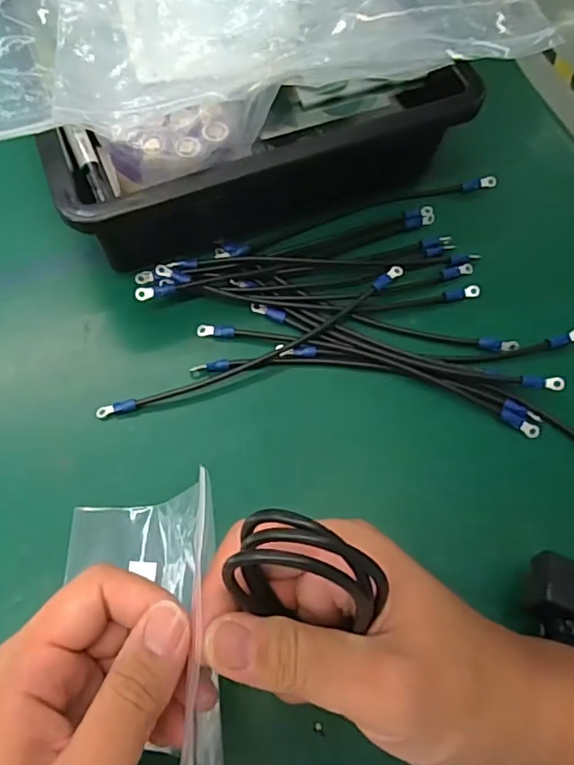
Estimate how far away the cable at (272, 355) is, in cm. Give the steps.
Opposite edges: (102, 420), (402, 275)
Physical size ≈ 22.1 cm
Apparent size = sqrt((402 - 102)^2 + (420 - 275)^2) = 333 px
Focal length ≈ 560 px
Depth = focal length * physical size / apparent size = 560 * 22.1 / 333 = 37.2 cm
